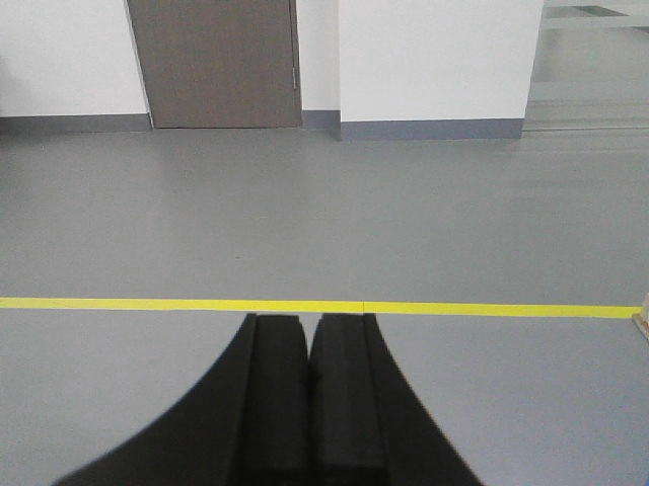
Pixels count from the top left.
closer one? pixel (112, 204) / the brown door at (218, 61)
Pixel (112, 204).

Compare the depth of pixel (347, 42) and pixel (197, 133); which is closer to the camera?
Pixel (347, 42).

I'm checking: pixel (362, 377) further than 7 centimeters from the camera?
Yes.

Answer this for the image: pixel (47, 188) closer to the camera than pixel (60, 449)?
No.

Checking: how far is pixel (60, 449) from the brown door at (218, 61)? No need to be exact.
220 centimeters.

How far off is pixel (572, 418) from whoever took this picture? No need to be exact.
112 centimeters.

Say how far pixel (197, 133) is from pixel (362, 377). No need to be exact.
298 centimeters.

